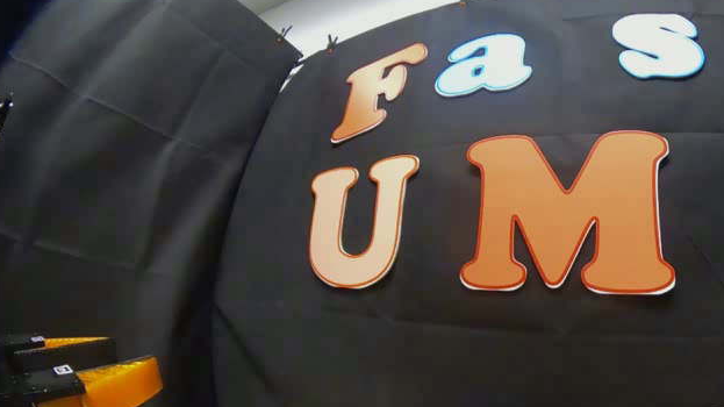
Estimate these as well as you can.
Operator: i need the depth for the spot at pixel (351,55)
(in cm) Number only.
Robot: 111.3
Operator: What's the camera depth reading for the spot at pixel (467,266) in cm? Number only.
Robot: 58.9
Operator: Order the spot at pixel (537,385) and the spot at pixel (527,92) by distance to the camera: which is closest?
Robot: spot at pixel (537,385)
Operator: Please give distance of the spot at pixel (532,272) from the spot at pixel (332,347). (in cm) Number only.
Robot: 43.4
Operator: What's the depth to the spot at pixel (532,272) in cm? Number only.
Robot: 51.7
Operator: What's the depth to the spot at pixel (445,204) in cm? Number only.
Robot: 65.7
